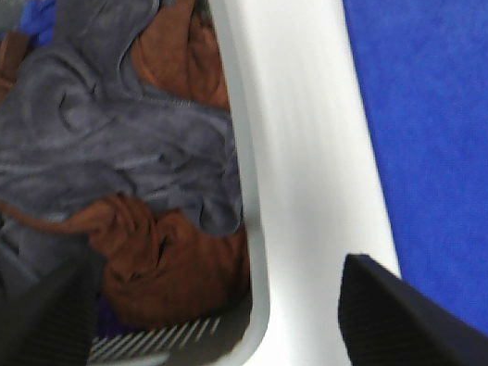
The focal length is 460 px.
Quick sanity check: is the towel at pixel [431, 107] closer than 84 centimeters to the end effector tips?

Yes.

